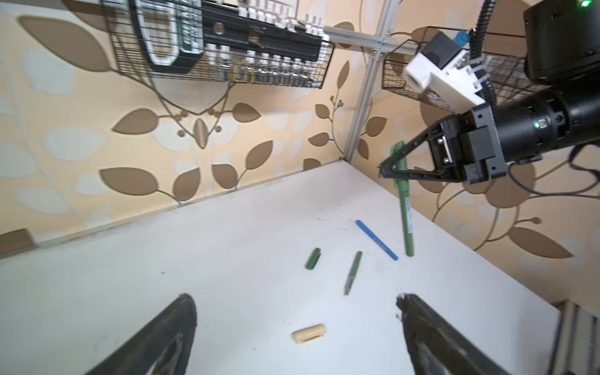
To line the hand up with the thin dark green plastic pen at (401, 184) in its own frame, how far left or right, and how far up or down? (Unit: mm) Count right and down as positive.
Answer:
[129, 26]
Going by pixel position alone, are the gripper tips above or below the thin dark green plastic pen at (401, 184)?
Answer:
below
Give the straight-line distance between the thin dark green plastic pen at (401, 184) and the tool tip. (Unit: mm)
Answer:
217
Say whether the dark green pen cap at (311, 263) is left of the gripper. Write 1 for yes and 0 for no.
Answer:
0
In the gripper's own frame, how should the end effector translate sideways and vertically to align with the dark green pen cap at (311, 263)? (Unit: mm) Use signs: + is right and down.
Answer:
[31, 271]
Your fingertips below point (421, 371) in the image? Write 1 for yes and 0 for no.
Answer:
0
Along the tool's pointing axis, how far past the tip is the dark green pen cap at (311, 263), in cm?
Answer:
29.1
